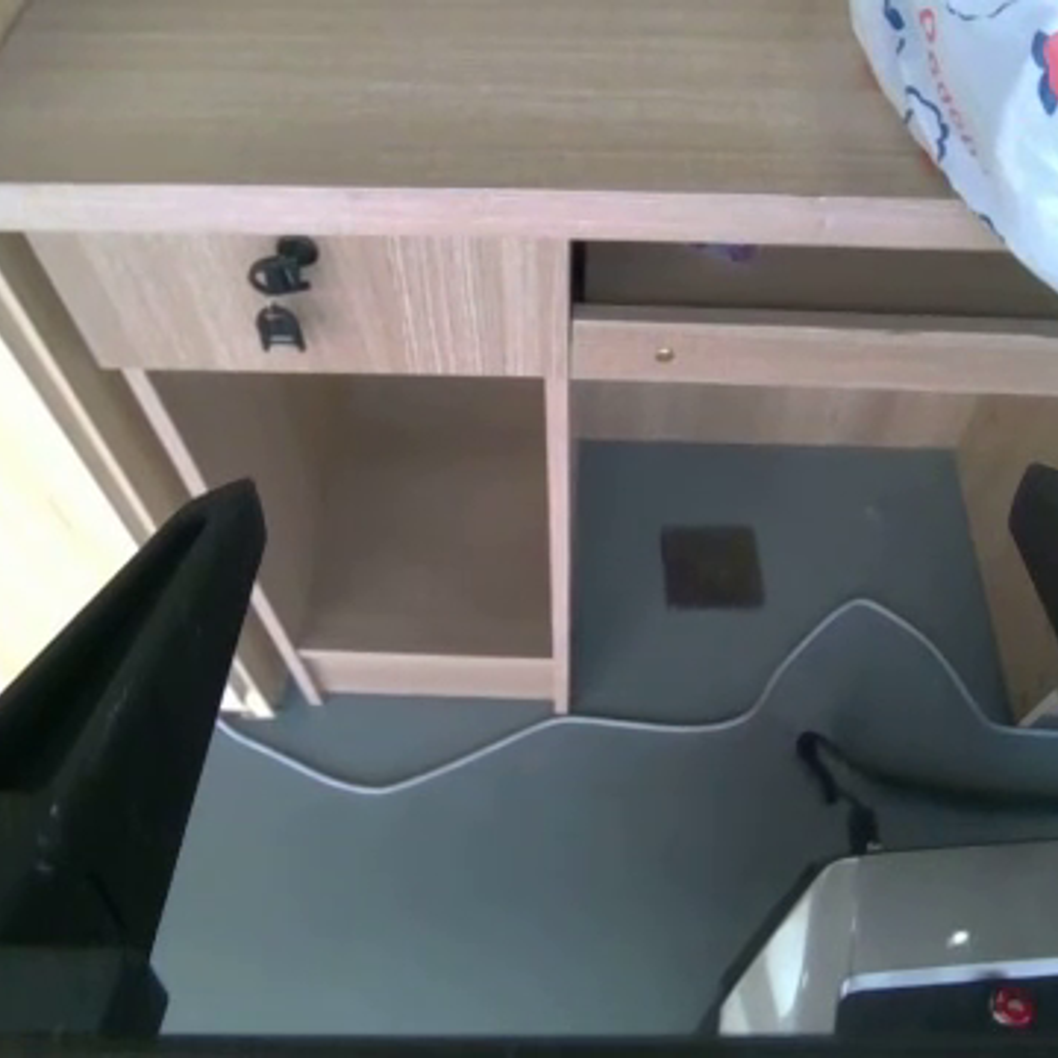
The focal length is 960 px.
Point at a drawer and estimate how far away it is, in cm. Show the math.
Pixel: (415, 307)
Opposite edges: (61, 298), (567, 310)
Size in pixels = √((567 − 61)² + (310 − 298)²) = 506 px
True size ≈ 29.1 cm
Distance from the camera = focal length × true size ÷ size in pixels = 960 × 29.1 ÷ 506 = 55.2 cm
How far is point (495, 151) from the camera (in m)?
0.486
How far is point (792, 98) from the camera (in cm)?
51.1
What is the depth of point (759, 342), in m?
0.565
